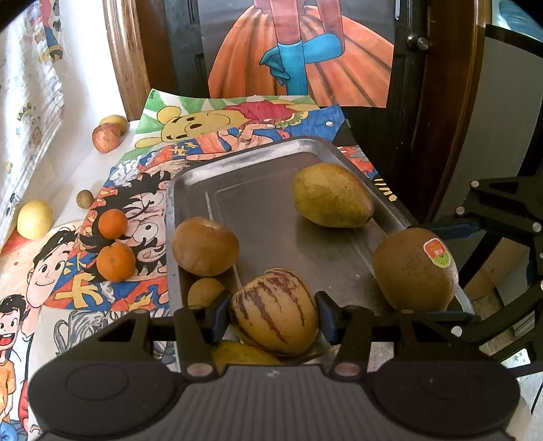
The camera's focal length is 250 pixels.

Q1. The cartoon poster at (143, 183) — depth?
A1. 12.0 inches

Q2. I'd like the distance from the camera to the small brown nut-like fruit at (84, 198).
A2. 10.5 inches

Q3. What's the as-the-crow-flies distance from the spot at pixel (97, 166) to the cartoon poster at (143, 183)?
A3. 6.6 inches

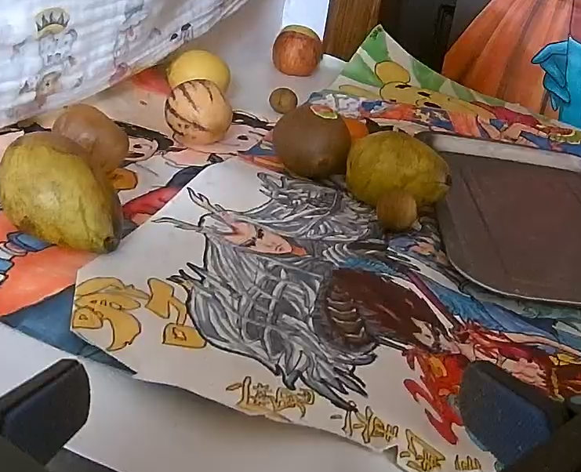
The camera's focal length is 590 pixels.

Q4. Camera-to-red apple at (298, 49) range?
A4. 28.6 inches

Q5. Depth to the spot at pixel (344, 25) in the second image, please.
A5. 32.2 inches

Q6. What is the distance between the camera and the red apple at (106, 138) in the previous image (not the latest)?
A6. 14.9 inches

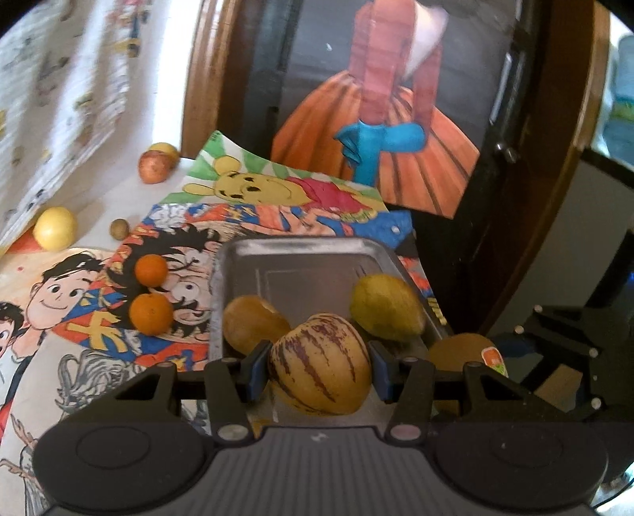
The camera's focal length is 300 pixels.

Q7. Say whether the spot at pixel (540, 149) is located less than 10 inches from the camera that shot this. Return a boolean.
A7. false

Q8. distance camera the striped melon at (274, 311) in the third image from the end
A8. 4.8 inches

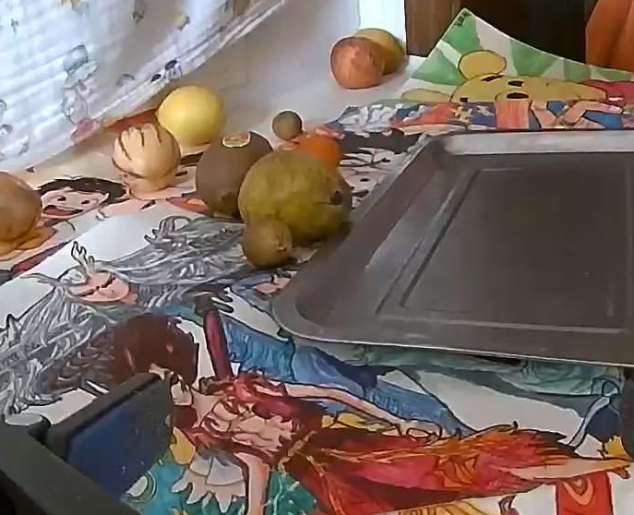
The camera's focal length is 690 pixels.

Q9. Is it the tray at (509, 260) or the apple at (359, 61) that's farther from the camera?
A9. the apple

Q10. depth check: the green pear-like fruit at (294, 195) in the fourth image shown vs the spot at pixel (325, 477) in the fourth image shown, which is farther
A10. the green pear-like fruit at (294, 195) in the fourth image shown

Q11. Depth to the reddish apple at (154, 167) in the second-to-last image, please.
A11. 16.6 inches

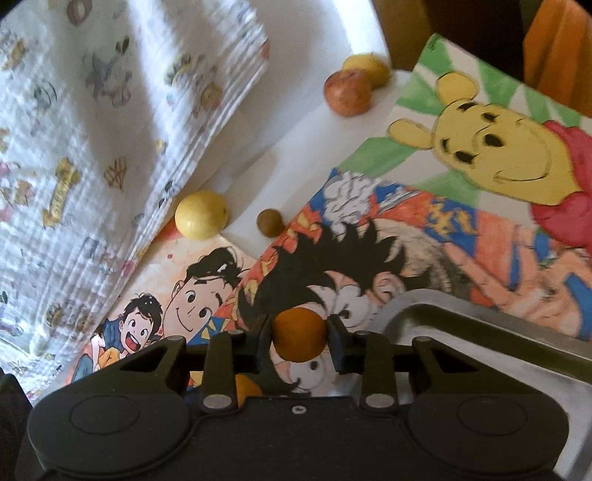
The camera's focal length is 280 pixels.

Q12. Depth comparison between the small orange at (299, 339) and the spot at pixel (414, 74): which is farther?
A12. the spot at pixel (414, 74)

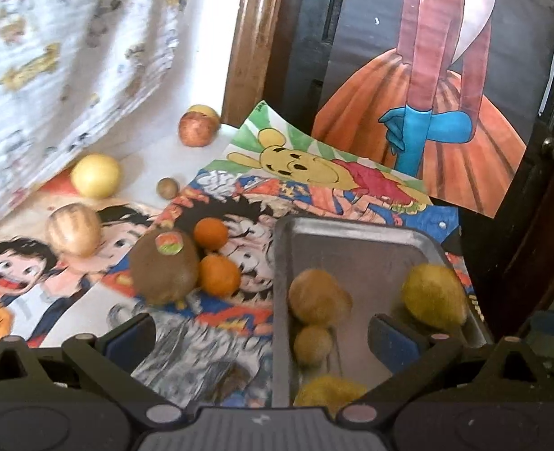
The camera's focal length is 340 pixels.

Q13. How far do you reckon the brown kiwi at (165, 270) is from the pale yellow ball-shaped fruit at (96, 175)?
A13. 7.2 inches

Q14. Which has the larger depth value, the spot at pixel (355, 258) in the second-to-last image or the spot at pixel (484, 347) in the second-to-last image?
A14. the spot at pixel (355, 258) in the second-to-last image

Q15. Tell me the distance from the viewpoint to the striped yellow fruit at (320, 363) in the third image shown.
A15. 4.8 inches

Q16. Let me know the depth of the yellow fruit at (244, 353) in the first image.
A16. 4.3 inches

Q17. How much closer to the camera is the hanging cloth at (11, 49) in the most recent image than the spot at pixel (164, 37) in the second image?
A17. 12.9 inches

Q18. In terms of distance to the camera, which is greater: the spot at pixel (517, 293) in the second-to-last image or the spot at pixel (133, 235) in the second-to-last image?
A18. the spot at pixel (133, 235) in the second-to-last image

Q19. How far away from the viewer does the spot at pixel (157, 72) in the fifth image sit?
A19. 7.8 inches

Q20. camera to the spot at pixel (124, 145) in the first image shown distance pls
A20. 16.3 inches

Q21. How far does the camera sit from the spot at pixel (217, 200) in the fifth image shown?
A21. 11.2 inches

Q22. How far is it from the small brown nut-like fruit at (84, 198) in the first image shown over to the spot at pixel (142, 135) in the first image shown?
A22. 8.6 inches

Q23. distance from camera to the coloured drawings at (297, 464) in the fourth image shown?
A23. 9.4 inches

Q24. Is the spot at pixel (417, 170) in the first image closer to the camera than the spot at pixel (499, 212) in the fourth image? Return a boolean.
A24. false

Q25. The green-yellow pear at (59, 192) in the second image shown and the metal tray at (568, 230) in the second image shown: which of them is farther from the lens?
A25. the metal tray

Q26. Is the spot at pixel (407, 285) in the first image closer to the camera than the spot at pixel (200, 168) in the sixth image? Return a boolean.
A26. true

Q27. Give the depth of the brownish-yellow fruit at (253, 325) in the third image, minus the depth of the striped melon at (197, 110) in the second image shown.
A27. -9.0 inches

